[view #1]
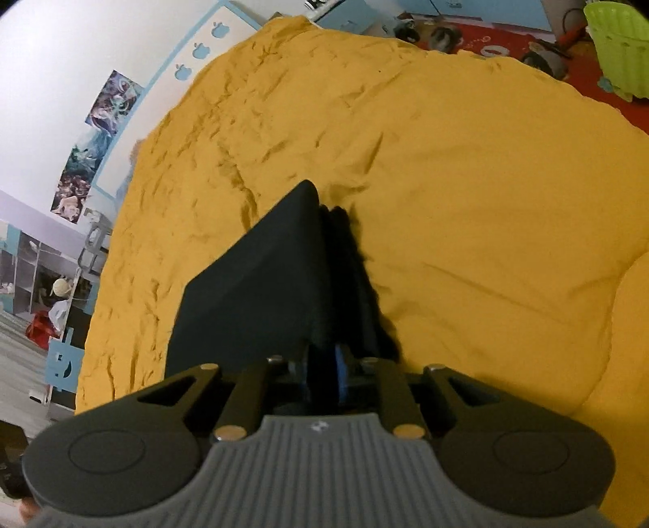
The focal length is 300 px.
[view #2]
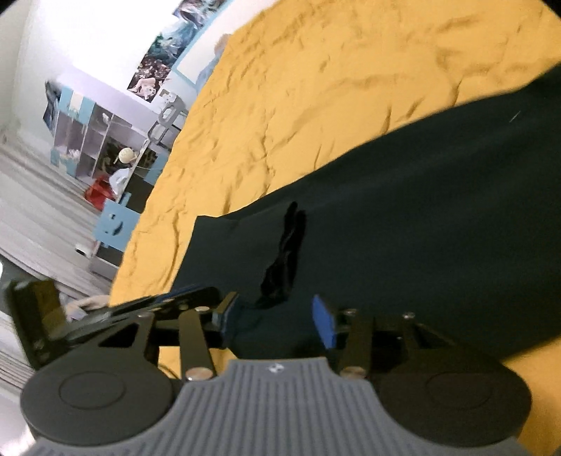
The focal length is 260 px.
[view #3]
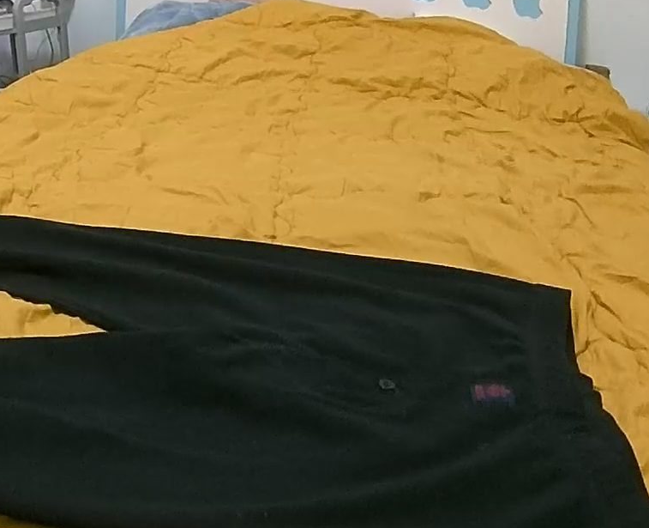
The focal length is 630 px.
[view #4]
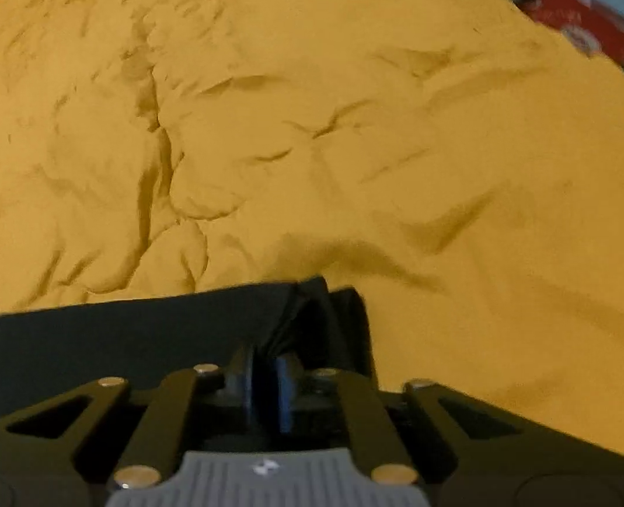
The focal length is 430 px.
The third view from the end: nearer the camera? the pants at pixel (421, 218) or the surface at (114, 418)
surface at (114, 418)

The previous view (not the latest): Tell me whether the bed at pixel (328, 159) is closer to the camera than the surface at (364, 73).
Yes.

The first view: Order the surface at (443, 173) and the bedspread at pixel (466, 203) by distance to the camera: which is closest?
bedspread at pixel (466, 203)

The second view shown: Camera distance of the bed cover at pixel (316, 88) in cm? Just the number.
41.2

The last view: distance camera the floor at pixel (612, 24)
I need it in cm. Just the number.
101.2

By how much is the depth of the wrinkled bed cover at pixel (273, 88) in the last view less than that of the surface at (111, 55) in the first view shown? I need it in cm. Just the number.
87.7

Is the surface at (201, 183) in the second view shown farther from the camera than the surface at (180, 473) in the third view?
Yes.

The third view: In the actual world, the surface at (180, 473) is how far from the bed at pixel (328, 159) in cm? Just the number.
69.6

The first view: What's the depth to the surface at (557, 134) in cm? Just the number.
13.4

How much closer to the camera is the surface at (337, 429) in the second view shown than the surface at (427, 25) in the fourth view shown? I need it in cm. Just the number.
23.8

